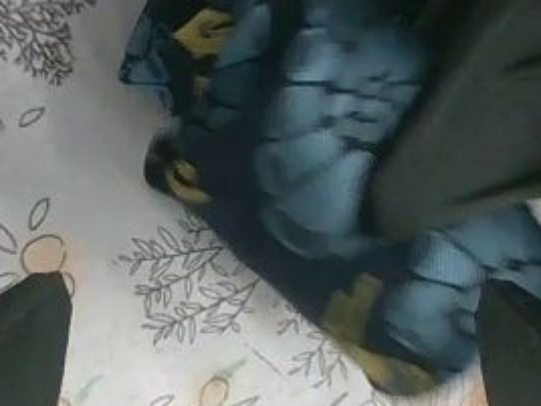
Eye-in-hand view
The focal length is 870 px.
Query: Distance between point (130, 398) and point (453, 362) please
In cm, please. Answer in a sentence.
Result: The estimated distance from point (453, 362) to point (130, 398) is 7.8 cm.
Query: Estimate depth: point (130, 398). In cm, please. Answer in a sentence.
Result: From where the picture was taken, point (130, 398) is about 19.6 cm away.
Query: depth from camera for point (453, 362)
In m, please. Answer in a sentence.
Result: The z-distance from the camera to point (453, 362) is 0.155 m.
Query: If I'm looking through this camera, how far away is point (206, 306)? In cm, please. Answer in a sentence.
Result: Relative to the camera, point (206, 306) sits at a depth of 20.4 cm.
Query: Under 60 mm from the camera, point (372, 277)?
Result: No.
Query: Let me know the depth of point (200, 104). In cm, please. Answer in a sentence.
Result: The distance between the lens and point (200, 104) is 14.5 cm.
